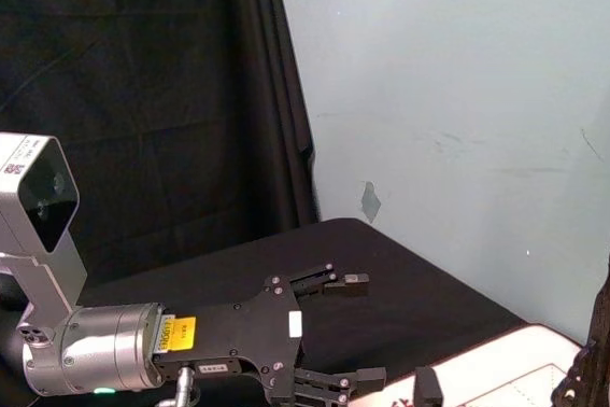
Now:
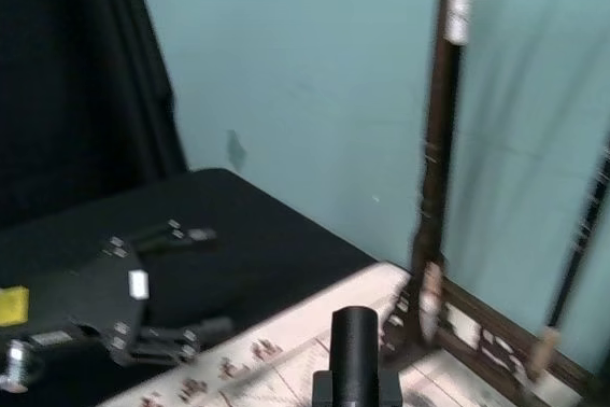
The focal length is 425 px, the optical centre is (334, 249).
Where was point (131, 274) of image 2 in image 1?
[290, 313]
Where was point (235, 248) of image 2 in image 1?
[369, 297]
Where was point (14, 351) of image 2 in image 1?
[182, 376]
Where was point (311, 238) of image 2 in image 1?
[450, 292]
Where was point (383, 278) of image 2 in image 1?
[540, 343]
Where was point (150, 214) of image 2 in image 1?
[287, 260]
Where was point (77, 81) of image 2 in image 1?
[234, 140]
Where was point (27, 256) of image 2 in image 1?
[181, 292]
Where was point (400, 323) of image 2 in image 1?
[576, 398]
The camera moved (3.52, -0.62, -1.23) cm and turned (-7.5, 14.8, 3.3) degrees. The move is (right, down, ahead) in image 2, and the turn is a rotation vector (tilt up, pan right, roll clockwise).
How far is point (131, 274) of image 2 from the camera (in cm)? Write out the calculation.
Match in image 1: (290, 313)
Lens distortion: small
Without the rotation = (290, 313) rotated by (7.5, -14.8, -3.3) degrees = (177, 265)
Parallax in x = 177 - 131 = 46 px
Pixels from centre = 177 - 334 = -157 px
Depth = (focal length * move right - pixels from centre * move ahead) / parallax = (425 * 3.52 - (-157) * (-1.23)) / 46 = (1496 - 193.11) / 46 = 1302.89 / 46 = 28.3 cm
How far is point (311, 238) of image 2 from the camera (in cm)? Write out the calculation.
Match in image 1: (450, 292)
Lens distortion: small
Without the rotation = (450, 292) rotated by (7.5, -14.8, -3.3) degrees = (338, 232)
Parallax in x = 338 - 311 = 27 px
Pixels from centre = 338 - 334 = 4 px
Depth = (focal length * move right - pixels from centre * move ahead) / parallax = (425 * 3.52 - 4 * (-1.23)) / 27 = (1496 - (-4.92)) / 27 = 1500.92 / 27 = 55.6 cm
